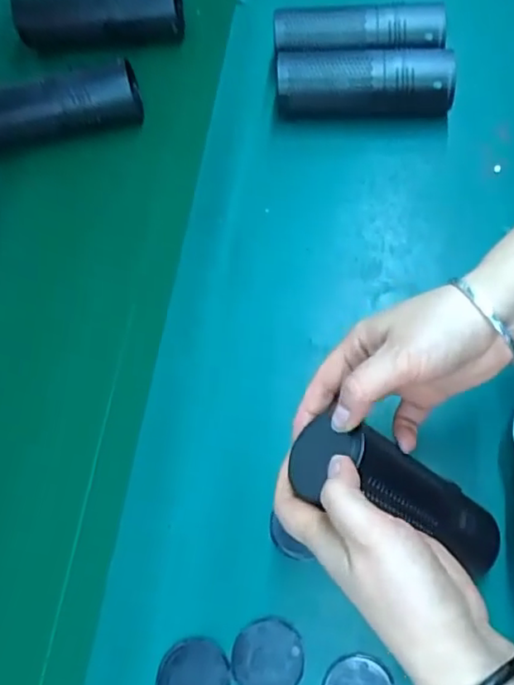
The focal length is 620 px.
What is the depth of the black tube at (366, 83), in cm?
57.9
